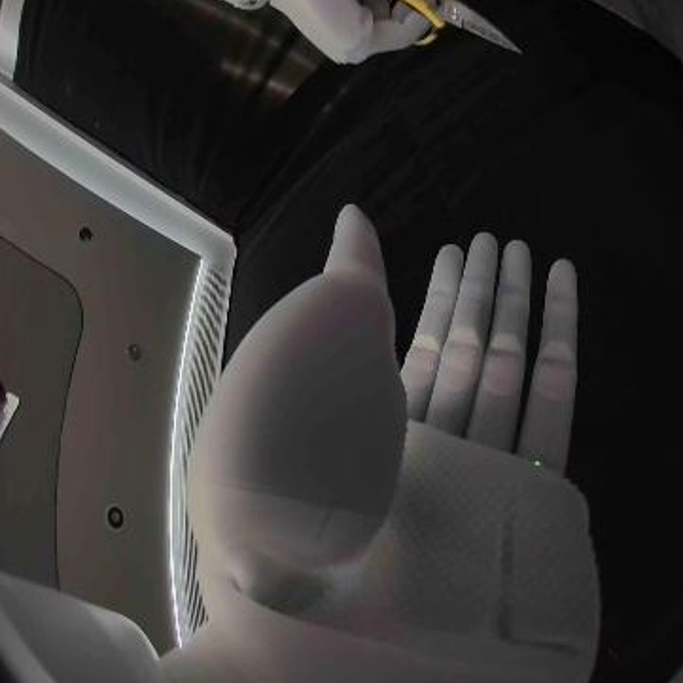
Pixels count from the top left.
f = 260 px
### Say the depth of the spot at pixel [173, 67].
74.3cm

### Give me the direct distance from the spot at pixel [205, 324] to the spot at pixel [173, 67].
110.6cm

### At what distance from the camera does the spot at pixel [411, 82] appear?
65.5cm

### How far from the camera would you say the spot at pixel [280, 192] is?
126.3cm

